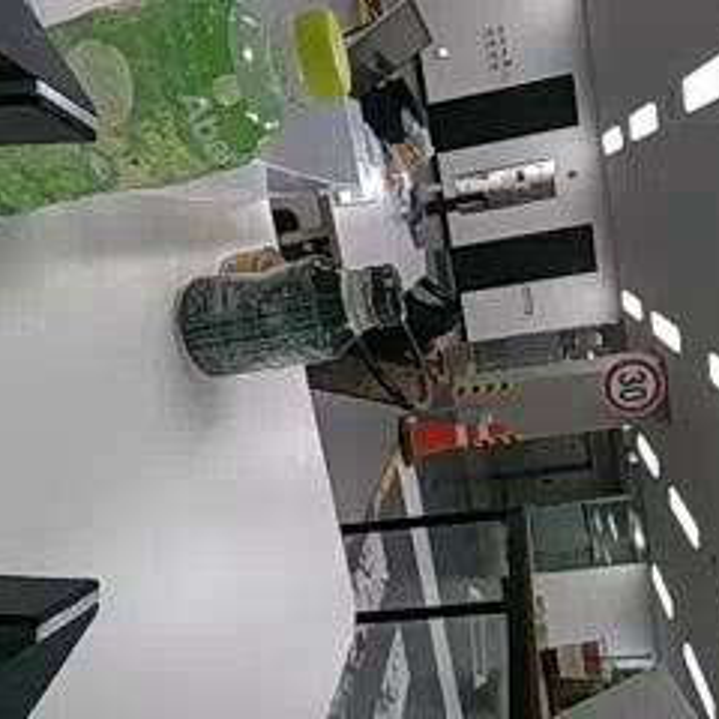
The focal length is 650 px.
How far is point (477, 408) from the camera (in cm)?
864.5
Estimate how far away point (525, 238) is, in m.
10.379
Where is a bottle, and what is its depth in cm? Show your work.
Position in the image: (283, 319)
Edges: (178, 331), (400, 297)
Size in the image = √((400 - 178)² + (331 - 297)²) = 225 px
Physical size ≈ 13.8 cm
Depth = focal length · physical size / size in the image = 650 · 13.8 / 225 = 39.9 cm
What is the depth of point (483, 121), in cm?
998.8
